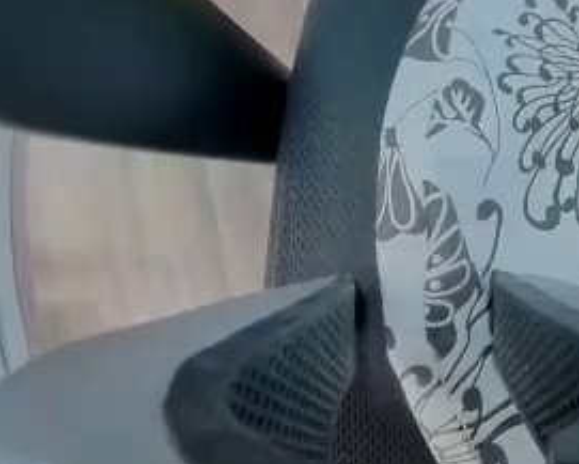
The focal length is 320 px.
the spot at pixel (400, 227) camera depth: 122 mm.
distance the spot at pixel (400, 227) to the spot at pixel (374, 349): 48 mm.
the spot at pixel (374, 349) or the spot at pixel (142, 43) nearer camera: The spot at pixel (142, 43).
straight-line distance the spot at pixel (477, 264) to the spot at pixel (300, 238): 68 mm.
distance from camera to the spot at pixel (300, 238): 131 mm.
